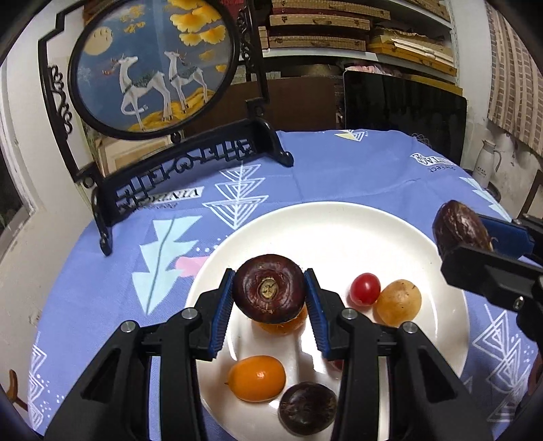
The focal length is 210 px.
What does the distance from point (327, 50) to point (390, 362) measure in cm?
122.6

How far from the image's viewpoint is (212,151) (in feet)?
1.23

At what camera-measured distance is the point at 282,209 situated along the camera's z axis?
235 mm

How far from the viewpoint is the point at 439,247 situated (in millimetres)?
67

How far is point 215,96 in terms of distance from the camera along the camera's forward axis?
1.032ft

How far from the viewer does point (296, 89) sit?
900 millimetres

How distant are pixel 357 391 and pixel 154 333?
7.9 centimetres

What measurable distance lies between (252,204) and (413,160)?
36.1cm

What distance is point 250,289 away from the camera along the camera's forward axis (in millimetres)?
105

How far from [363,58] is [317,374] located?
1311mm

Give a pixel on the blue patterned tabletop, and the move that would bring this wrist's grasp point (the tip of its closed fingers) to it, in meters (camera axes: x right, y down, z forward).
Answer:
[339,163], offset (0.142, -0.155, 0.260)

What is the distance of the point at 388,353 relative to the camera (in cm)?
6.1

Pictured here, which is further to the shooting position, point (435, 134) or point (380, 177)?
point (435, 134)

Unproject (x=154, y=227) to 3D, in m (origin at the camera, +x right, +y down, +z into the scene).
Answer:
(-0.182, 0.007, 0.296)

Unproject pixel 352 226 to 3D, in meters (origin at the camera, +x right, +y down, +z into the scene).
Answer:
(0.097, 0.004, 0.229)

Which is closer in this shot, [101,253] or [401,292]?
[401,292]

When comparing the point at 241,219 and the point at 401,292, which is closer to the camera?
the point at 401,292

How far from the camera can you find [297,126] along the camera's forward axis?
1.02 m

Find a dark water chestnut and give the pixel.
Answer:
(267, 288)
